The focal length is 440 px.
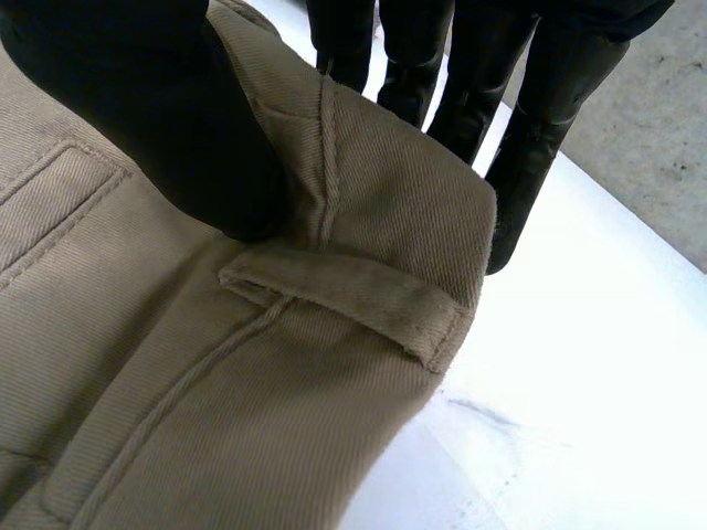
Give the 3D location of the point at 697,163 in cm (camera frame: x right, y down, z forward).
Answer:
(43.0, -12.1, 53.3)

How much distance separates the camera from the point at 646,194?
57.6 cm

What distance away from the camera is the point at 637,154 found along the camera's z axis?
57.0 centimetres

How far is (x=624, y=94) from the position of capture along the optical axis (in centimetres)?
56.3

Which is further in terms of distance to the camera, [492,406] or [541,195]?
[541,195]

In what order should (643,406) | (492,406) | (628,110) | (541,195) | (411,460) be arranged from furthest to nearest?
1. (628,110)
2. (541,195)
3. (643,406)
4. (492,406)
5. (411,460)

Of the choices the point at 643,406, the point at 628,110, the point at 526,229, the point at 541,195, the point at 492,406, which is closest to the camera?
the point at 492,406

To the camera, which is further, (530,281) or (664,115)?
(664,115)

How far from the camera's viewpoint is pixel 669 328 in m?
0.388

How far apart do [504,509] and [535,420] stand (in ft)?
0.195

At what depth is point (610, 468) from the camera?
0.235 meters

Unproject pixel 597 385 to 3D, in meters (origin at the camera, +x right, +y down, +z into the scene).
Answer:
(0.160, 0.080, 0.279)

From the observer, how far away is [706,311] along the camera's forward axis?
0.461 metres

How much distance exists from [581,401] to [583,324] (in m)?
0.078

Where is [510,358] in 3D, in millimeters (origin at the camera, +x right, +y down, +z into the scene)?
(96, 58, 259)

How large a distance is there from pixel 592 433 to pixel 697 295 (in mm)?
354

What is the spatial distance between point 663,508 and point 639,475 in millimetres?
17

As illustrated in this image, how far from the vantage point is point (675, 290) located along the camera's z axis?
1.506ft

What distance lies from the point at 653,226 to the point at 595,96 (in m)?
0.192

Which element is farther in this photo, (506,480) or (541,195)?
(541,195)

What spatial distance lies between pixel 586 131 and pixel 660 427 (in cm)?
45.3

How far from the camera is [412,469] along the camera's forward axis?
0.601 feet

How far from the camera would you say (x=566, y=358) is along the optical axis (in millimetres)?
284
